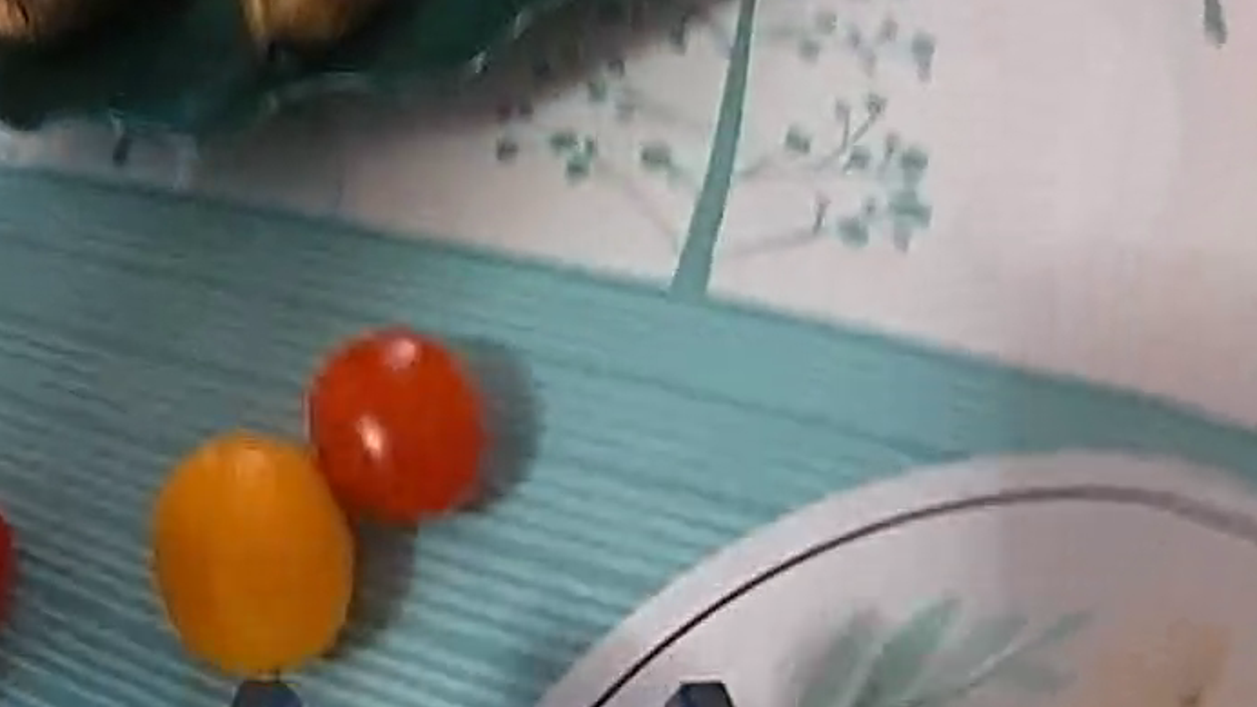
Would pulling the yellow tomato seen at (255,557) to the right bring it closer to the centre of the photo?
Yes
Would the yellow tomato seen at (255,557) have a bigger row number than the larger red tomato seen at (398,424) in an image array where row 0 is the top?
Yes
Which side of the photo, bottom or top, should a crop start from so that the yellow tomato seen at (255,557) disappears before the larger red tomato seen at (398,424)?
Bottom
